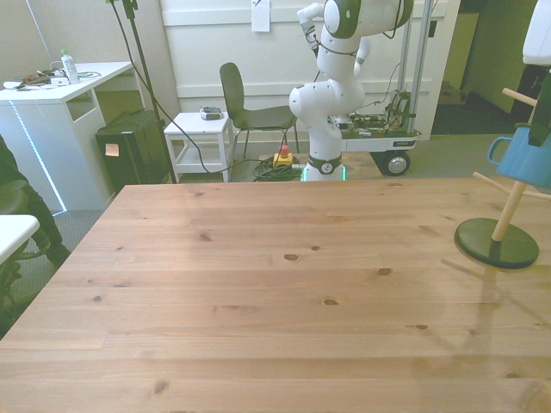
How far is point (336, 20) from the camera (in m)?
0.76
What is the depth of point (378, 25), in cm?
77.9
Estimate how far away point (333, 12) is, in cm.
75.4
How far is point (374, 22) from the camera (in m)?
0.77
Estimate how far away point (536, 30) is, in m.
0.38
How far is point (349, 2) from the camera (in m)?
0.73
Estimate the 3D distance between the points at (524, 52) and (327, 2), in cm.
51.0
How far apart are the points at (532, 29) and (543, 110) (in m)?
0.12
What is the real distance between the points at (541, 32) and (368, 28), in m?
0.47
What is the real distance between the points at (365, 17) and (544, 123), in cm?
45.7
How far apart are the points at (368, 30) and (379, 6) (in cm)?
5.2
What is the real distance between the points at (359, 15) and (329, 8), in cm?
7.1
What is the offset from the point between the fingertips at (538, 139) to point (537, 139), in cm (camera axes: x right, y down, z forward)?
-0.6, 0.1, -0.6
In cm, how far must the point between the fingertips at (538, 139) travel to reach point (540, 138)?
1.1
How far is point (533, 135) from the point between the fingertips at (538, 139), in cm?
1.2
